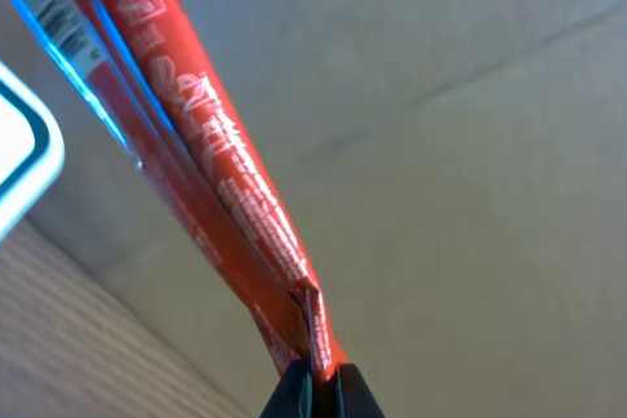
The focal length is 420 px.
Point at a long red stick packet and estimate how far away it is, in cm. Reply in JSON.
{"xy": [128, 45], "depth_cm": 7.5}
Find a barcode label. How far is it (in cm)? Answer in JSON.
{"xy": [67, 23], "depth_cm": 7.5}
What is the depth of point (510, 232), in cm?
29.4
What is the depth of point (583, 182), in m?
0.272
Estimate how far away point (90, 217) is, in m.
0.284
